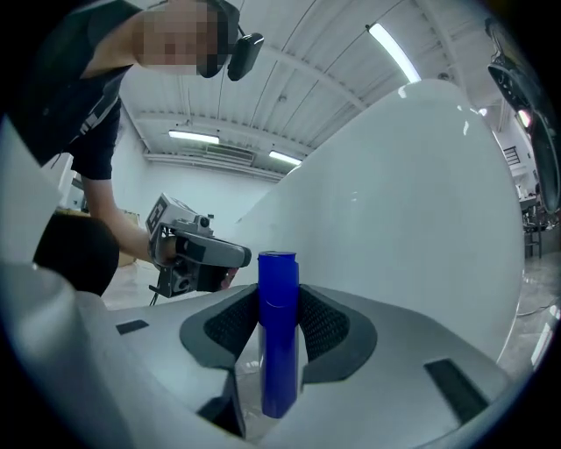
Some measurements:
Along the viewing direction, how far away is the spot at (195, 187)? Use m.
3.416 meters.
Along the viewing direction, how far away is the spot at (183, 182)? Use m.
3.285 meters.
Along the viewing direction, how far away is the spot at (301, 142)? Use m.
3.090 meters.
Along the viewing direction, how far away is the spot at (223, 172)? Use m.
3.817 meters.
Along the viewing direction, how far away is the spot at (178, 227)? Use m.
0.183 meters.
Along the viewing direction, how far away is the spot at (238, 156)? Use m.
3.316 meters.
